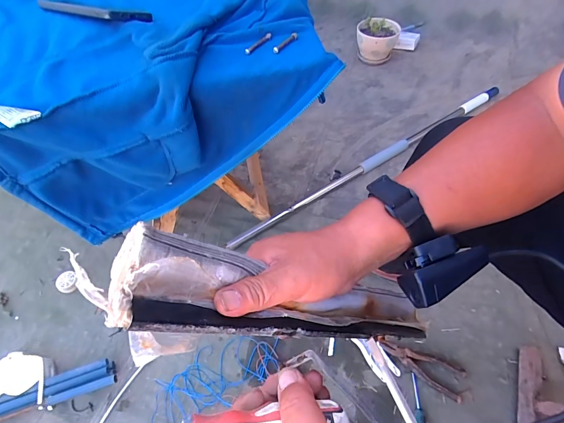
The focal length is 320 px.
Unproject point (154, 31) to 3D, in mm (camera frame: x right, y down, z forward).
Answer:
(-166, -233, 414)

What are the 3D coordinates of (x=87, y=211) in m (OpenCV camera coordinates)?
(-0.319, 0.000, 0.525)

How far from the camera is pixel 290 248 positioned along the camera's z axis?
0.806ft

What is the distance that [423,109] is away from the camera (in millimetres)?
1105

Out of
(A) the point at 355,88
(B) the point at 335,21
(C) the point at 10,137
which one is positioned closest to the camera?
(C) the point at 10,137

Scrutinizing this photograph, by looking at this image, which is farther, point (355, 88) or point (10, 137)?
point (355, 88)

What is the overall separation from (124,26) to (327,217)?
61.5cm

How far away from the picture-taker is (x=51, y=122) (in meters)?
0.390

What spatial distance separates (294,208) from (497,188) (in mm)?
635

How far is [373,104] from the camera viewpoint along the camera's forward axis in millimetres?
1140

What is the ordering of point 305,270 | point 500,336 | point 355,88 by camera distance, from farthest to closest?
point 355,88 > point 500,336 > point 305,270

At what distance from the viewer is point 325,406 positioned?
0.757 ft

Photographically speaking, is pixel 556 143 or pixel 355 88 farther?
pixel 355 88

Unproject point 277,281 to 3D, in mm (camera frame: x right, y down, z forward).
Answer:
(-3, 49, 225)

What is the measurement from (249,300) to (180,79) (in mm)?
284

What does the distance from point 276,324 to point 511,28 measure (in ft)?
5.273

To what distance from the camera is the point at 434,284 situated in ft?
0.831

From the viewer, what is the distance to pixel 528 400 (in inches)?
23.08

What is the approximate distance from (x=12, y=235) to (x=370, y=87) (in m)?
1.218

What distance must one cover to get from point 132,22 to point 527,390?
90.0 centimetres

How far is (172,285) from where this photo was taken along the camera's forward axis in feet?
0.647

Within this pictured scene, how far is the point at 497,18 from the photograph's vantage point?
1.310 meters

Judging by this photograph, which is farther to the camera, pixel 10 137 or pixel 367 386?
pixel 367 386
